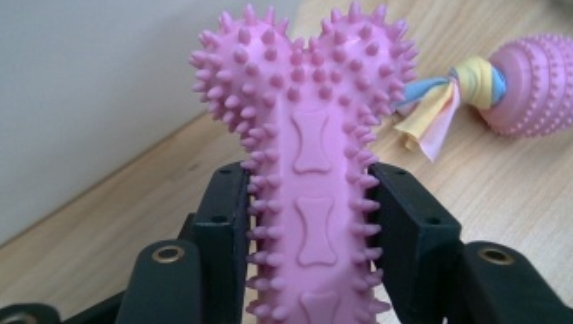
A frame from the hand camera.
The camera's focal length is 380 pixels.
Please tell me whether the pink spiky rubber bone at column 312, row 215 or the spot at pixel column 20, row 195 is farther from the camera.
The spot at pixel column 20, row 195 lies farther out.
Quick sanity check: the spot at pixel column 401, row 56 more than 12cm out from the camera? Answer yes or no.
no
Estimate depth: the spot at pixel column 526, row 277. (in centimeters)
Close to 6.4cm.
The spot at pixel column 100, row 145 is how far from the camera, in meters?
Around 0.160m.
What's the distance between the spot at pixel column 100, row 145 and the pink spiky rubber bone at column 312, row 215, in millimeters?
It's about 118mm.
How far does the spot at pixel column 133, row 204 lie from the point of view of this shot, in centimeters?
The camera is 19.4cm from the spot at pixel column 133, row 204.
